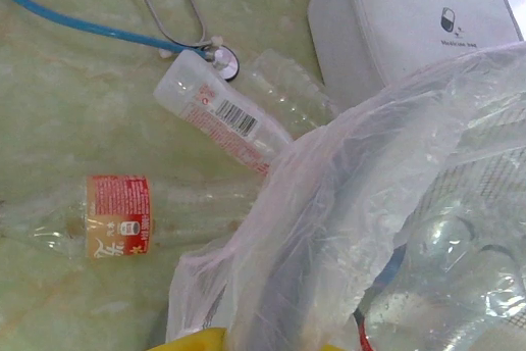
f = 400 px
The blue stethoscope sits 42.3 centimetres from the camera.
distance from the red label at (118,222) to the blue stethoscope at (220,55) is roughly 22.6 centimetres
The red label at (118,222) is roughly 4.4 centimetres across.
